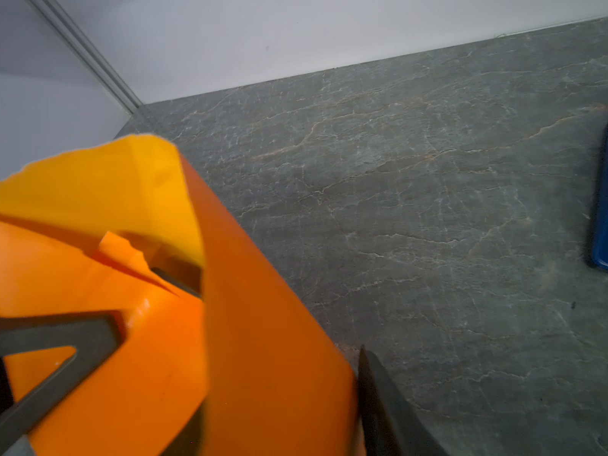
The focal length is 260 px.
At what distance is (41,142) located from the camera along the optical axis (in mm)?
483

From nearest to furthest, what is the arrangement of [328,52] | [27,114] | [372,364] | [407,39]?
[372,364]
[407,39]
[328,52]
[27,114]

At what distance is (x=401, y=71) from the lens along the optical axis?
0.372 m

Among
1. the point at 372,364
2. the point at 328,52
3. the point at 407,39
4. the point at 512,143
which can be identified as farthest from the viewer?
the point at 328,52

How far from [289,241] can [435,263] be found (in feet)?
0.471

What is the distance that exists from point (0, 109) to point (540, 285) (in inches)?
30.85

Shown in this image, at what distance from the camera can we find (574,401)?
0.160 m

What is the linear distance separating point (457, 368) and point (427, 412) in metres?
0.035

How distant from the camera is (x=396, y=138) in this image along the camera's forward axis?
310 mm

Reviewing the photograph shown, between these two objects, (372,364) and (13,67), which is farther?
(13,67)

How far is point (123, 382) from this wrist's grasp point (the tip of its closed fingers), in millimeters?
94

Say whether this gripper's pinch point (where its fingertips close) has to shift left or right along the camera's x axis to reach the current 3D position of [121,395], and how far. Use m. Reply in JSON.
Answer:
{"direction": "left", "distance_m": 0.086}

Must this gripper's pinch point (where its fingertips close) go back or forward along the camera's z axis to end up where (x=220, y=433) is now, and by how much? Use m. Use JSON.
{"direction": "back", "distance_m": 0.043}

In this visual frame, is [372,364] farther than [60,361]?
No

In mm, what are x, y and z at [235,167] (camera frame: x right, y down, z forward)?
(-102, -85, 379)

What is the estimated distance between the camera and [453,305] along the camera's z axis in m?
0.205

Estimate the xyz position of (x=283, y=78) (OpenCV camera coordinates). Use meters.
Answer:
(-0.039, -0.262, 0.468)

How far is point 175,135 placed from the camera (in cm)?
48.6

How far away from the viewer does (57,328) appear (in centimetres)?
11.3

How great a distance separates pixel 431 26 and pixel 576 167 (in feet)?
0.887

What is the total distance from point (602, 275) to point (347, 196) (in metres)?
0.207

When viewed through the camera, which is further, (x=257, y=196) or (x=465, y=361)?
(x=257, y=196)

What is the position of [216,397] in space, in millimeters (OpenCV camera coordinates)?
(-18, 33, 55)

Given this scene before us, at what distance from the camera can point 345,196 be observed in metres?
0.290

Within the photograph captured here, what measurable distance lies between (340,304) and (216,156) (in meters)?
0.301

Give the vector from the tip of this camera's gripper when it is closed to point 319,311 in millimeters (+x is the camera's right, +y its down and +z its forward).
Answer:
(15, 24, 139)

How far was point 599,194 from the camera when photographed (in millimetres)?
209
